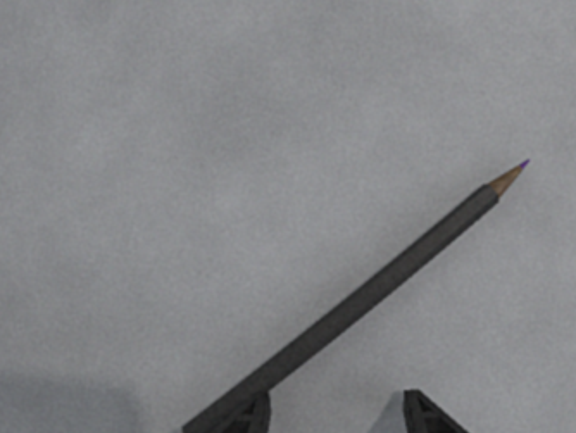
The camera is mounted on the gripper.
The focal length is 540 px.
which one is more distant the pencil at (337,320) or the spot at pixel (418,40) the spot at pixel (418,40)
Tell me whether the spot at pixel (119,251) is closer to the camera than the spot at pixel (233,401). no
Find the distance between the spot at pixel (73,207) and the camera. 175 mm
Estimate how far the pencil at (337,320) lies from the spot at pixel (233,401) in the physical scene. 37 mm
